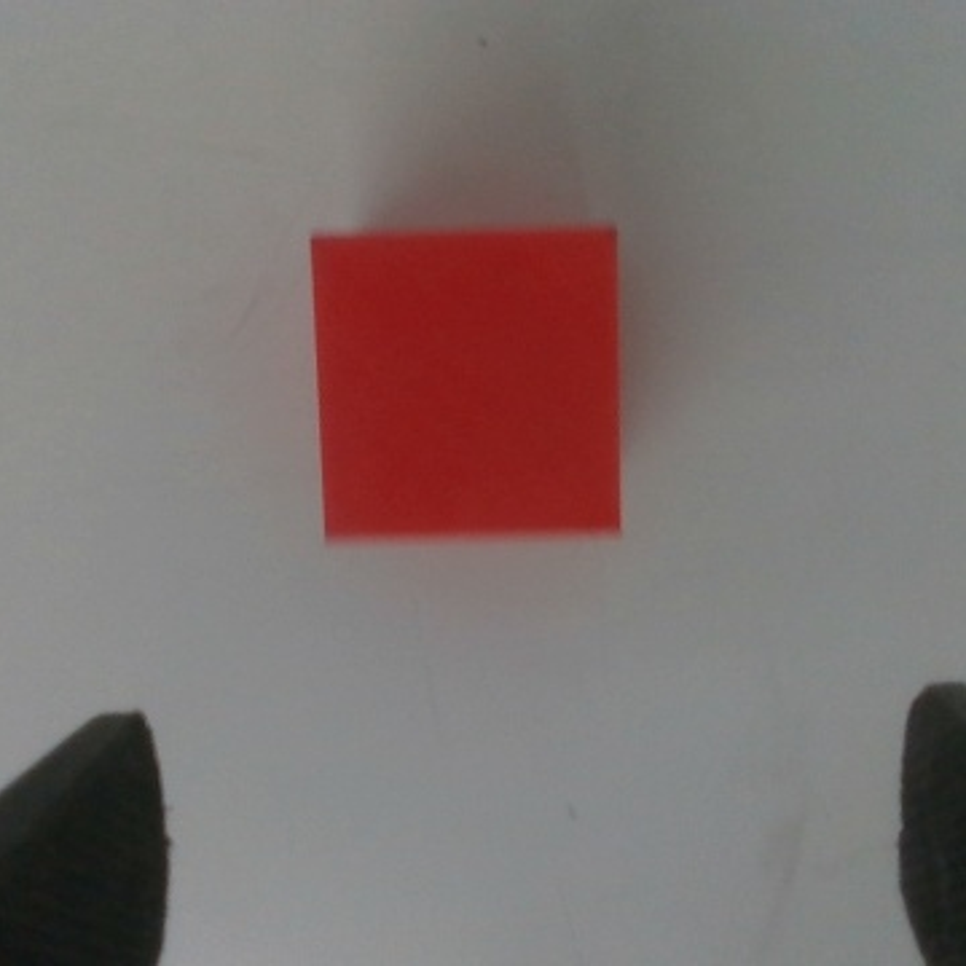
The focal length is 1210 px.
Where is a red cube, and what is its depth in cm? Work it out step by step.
Position in the image: (470, 382)
Opposite edges: (463, 232), (472, 535)
Size in the image = sqrt((472 - 463)^2 + (535 - 232)^2) = 303 px
Actual size: about 4.7 cm
Distance = focal length * actual size / size in the image = 1210 * 4.7 / 303 = 18.8 cm
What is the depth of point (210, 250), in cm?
24.0
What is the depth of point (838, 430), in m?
0.244
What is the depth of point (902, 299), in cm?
24.1
